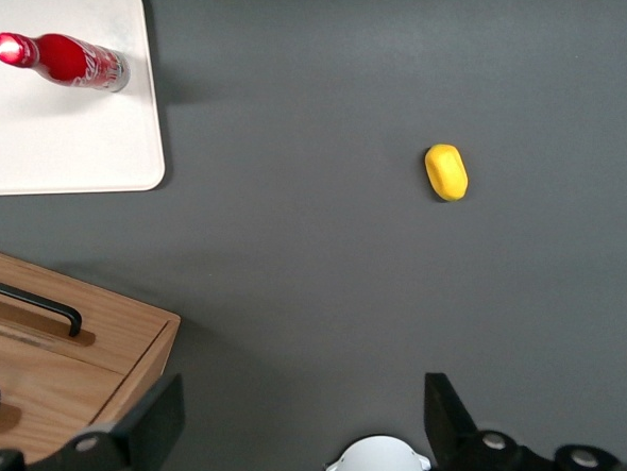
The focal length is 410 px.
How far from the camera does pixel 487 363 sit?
0.685 m

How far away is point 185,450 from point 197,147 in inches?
20.86

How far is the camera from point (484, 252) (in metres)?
0.628

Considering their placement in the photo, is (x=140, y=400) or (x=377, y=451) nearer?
(x=140, y=400)

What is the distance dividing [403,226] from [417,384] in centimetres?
28.4

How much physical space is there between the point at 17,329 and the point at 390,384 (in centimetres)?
54.2

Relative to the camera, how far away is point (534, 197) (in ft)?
1.983

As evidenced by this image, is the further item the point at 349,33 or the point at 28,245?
the point at 28,245

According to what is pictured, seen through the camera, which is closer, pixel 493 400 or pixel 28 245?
pixel 28 245

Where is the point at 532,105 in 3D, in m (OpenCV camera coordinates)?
(0.310, -0.183, 0.567)

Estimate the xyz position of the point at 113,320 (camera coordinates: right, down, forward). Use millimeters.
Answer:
(-276, 117, 569)

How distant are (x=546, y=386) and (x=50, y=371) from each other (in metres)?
0.751

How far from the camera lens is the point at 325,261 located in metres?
0.627

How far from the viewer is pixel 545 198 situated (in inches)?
23.83

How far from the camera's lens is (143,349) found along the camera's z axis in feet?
1.775

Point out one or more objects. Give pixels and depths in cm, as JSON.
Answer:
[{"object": "cabinet", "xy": [65, 368], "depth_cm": 45.7}, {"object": "bottle", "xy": [61, 59], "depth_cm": 41.8}]

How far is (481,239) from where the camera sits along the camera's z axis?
62.2cm

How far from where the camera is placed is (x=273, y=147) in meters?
0.577
